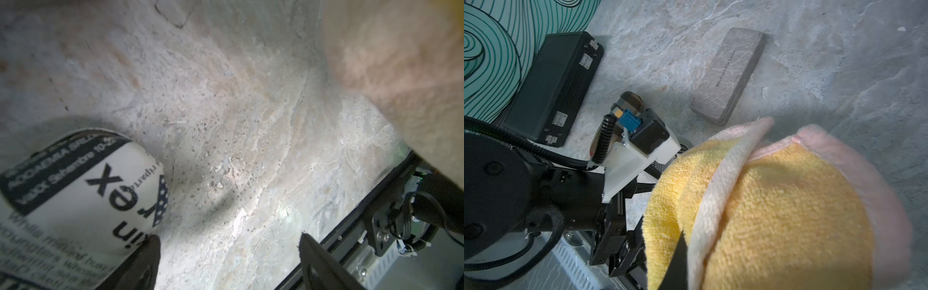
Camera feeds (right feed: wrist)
Which is the closer of the two, the eyeglass case located at (727, 75) or the yellow cloth located at (790, 213)?
Answer:
Between the eyeglass case located at (727, 75) and the yellow cloth located at (790, 213), the one closer to the camera is the yellow cloth.
What's the distance from my viewpoint to the plaid-patterned cylinder located at (627, 100) (m)?
Answer:
Relative to the camera, the plaid-patterned cylinder located at (627, 100) sits at a depth of 0.351 m.
I'm about to grab the eyeglass case located at (727, 75). How wide is it (m)?
Answer:
The width across the eyeglass case located at (727, 75) works out to 0.074 m.
Let me know the length of the eyeglass case located at (727, 75). Measure in m.
Answer:
At its longest, the eyeglass case located at (727, 75) measures roughly 0.169 m.
